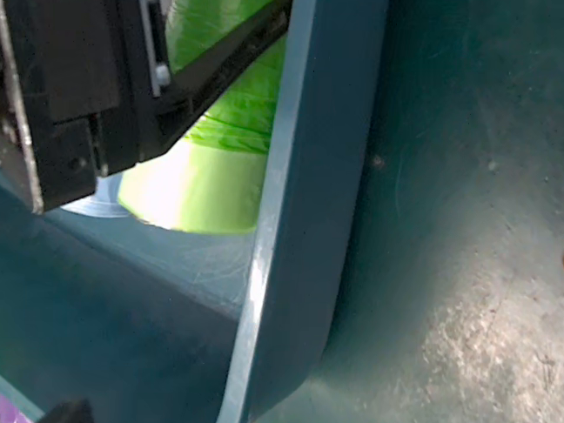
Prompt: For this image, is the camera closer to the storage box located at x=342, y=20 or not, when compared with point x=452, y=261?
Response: Yes.

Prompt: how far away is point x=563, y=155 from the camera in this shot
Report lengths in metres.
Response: Around 0.184 m.

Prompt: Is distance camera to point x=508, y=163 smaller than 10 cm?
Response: No.

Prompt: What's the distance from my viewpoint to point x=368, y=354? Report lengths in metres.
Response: Around 0.239 m.

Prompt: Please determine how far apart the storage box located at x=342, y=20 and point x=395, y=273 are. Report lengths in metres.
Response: Around 0.096 m.

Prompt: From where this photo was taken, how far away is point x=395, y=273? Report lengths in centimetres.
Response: Around 22.9 cm.

